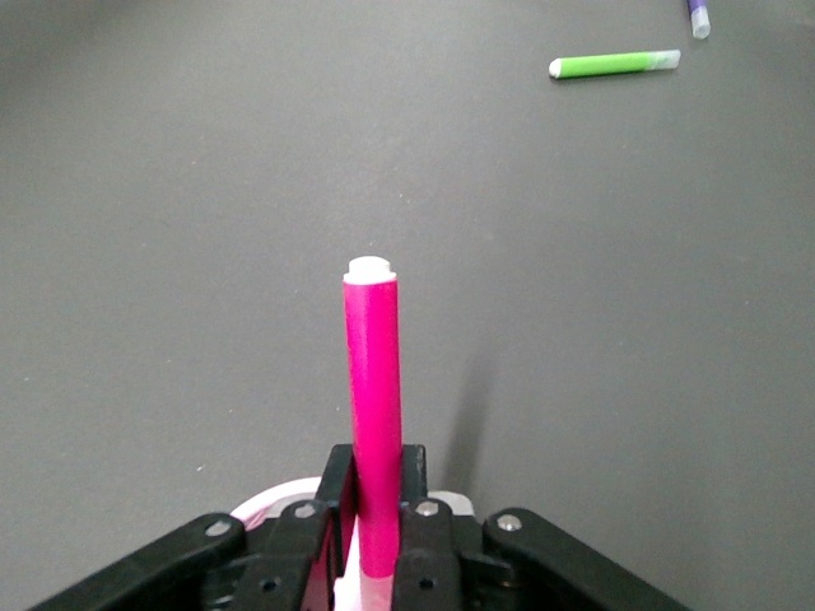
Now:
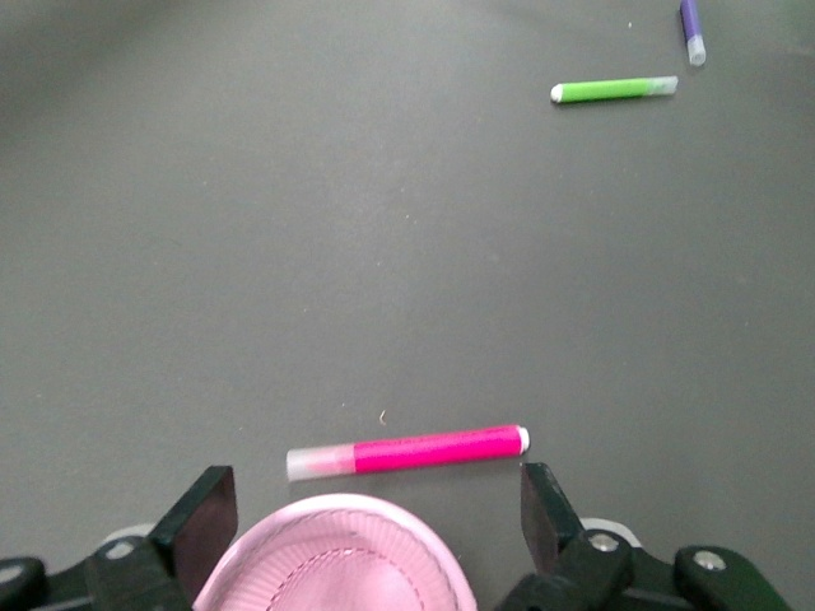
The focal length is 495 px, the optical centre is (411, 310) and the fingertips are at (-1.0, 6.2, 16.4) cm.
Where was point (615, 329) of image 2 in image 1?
[612, 309]
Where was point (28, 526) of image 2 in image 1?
[21, 509]
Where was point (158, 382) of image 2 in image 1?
[148, 364]
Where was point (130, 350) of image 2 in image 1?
[119, 332]
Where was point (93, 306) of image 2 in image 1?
[81, 287]
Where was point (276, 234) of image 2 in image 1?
[267, 214]
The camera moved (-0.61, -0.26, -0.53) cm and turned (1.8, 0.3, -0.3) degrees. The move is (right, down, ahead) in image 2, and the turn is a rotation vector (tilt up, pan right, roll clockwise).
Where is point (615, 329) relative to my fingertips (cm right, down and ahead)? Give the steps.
Same point in image 1: (612, 309)
Lens distortion: small
Corrected for the turn = (612, 309) rotated by (-1.8, -0.3, 0.3) degrees = (609, 326)
Shift in x = 609 - 615 = -6 px, too small to triangulate
Estimated depth: about 33.1 cm
Right of the camera = (x - centre x) * depth / focal length = (615 - 411) * 33.1 / 495 = 13.6 cm
Down from the camera = (y - centre y) * depth / focal length = (329 - 310) * 33.1 / 495 = 1.3 cm
Offset = (right, down, depth) - fingertips = (13.6, 1.3, 33.1) - (-1.0, 6.2, 16.4) = (14.6, -4.9, 16.7) cm
If I closed now, would that point be between the fingertips? no
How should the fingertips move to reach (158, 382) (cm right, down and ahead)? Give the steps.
Same point in image 1: (148, 364)
Lens distortion: small
Corrected for the turn = (148, 364) rotated by (-1.8, -0.3, 0.3) degrees = (143, 379)
Shift in x = 143 - 158 = -15 px
Pixels from centre = 143 - 411 = -268 px
Depth = (focal length * move right - pixels from centre * move ahead) / shift = (495 * (-0.61) - (-268) * (-0.53)) / (-15) = (-301.95 - 142.04) / (-15) = -443.99 / (-15) = 29.6 cm
Right of the camera: about -15.3 cm
Down from the camera: about 4.3 cm
Offset = (right, down, depth) - fingertips = (-15.3, 4.3, 29.6) - (-1.0, 6.2, 16.4) = (-14.3, -1.9, 13.2) cm
If I closed now, would that point be between the fingertips? no
